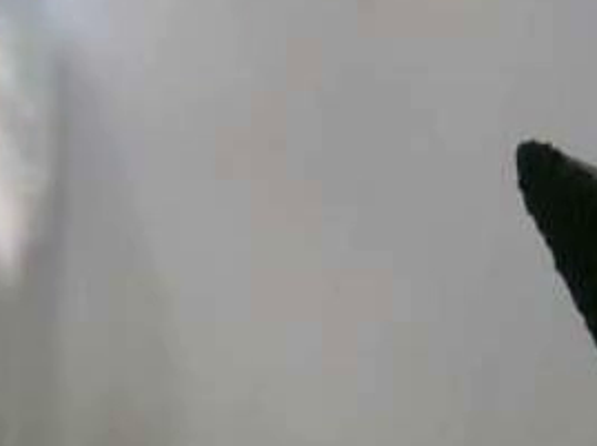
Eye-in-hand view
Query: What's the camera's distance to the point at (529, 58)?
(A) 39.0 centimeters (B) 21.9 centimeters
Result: A
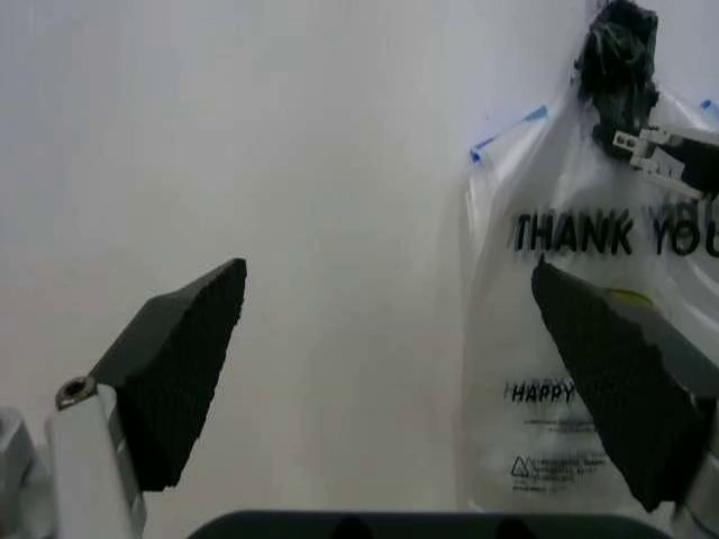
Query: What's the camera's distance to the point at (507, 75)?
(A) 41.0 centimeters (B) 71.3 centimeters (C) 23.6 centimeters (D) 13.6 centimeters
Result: A
